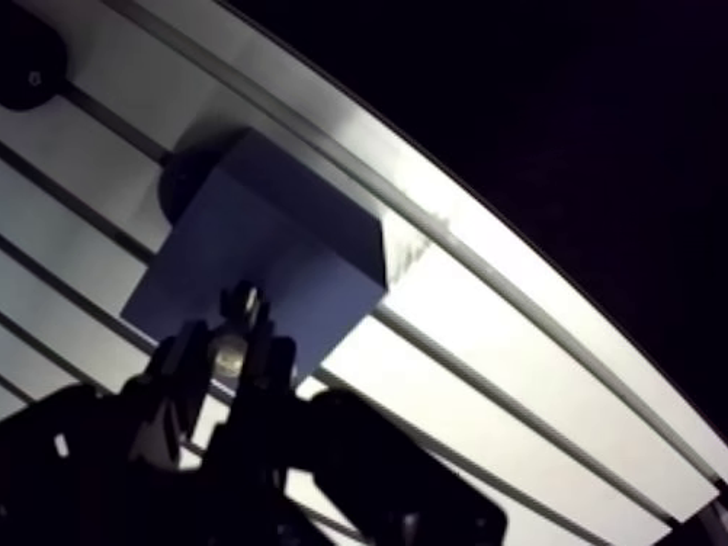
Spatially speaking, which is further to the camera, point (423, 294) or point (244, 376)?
point (423, 294)

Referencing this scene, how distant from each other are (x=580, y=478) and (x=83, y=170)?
352mm

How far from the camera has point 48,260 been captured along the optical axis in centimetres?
26.9

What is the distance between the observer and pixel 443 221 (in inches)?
10.19

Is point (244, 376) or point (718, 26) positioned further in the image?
point (718, 26)

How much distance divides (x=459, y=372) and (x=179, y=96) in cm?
20.4

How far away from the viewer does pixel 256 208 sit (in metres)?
0.18

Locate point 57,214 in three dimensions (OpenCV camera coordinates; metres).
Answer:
(-0.159, -0.032, 0.257)

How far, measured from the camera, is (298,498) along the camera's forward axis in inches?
13.35

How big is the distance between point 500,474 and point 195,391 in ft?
0.81

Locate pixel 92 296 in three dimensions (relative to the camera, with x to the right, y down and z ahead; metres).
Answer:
(-0.148, 0.013, 0.278)

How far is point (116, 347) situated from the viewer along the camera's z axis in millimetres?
292

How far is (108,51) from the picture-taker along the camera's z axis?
22.3 centimetres

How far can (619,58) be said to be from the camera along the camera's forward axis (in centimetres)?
93.0

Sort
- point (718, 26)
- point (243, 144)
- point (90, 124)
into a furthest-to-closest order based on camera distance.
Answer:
point (718, 26) → point (90, 124) → point (243, 144)

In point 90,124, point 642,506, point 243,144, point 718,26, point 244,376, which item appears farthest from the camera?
point 718,26

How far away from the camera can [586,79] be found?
0.95 meters

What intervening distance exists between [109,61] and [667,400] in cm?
36.6

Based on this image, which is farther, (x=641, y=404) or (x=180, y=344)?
(x=641, y=404)

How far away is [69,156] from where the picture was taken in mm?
244

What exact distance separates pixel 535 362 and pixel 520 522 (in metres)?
0.14

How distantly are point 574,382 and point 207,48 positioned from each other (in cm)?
26.0

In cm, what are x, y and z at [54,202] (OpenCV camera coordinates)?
(-15.9, -3.8, 25.5)
